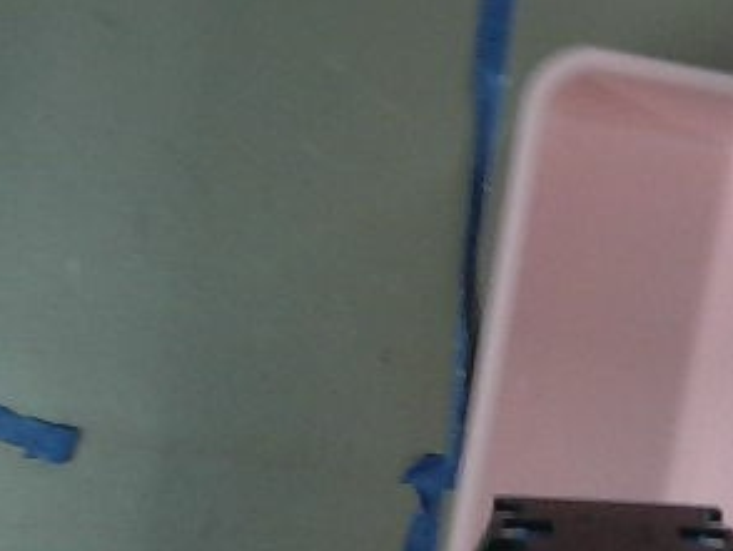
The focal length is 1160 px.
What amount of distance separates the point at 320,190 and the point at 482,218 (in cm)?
4.7

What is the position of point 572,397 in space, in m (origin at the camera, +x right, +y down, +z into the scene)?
(0.060, 0.036, 0.337)

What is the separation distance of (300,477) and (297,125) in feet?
0.338

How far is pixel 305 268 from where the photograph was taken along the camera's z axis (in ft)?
1.117

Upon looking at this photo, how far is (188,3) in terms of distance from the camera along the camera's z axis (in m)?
0.334

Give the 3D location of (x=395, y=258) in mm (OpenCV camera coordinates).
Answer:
(8, -5, 338)

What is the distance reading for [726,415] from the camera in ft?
1.103

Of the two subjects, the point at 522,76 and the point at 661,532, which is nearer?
the point at 661,532

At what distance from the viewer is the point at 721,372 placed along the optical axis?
33.4 cm

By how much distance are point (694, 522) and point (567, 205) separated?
0.184m

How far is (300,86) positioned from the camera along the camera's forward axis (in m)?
0.334

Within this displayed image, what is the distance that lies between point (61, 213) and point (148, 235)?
0.082 feet

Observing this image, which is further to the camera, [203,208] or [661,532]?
[203,208]

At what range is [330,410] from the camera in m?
0.345

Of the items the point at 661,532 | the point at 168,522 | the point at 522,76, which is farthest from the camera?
the point at 168,522

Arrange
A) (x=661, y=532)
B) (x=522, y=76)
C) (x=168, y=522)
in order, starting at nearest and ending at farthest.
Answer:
(x=661, y=532)
(x=522, y=76)
(x=168, y=522)

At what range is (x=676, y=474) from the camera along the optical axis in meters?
0.339

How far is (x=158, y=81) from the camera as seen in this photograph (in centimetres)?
33.7

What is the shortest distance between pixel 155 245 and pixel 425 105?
87mm

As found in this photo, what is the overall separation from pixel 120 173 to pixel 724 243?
0.175 meters

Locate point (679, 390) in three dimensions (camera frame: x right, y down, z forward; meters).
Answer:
(0.092, 0.034, 0.335)

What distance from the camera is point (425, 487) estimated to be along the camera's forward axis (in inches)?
13.59

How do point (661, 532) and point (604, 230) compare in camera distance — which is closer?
point (661, 532)
